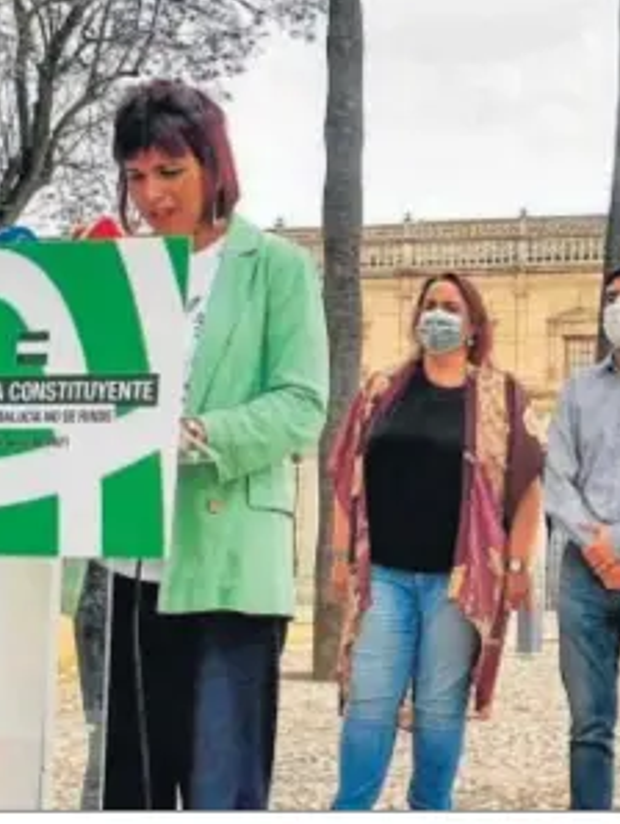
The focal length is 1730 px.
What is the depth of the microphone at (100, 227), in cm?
323.2
